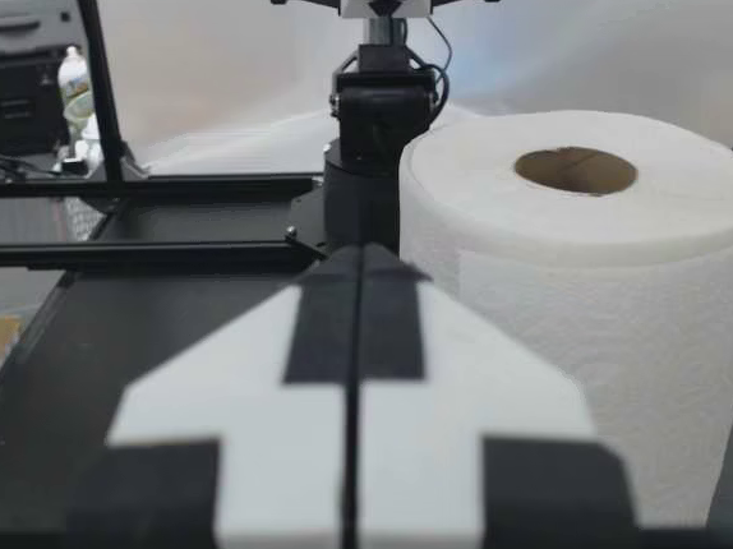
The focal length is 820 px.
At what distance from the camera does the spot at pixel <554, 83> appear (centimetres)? The spot at pixel <554, 83> sits about 101.1 centimetres away.
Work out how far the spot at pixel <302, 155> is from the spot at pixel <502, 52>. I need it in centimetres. The distance is about 28.0 centimetres.
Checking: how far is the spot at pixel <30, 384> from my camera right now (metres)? About 0.639 metres from the camera.
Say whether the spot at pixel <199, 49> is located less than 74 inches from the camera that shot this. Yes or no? yes
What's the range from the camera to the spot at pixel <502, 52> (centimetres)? 99.9 centimetres, roughly.
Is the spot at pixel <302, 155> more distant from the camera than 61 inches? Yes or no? no
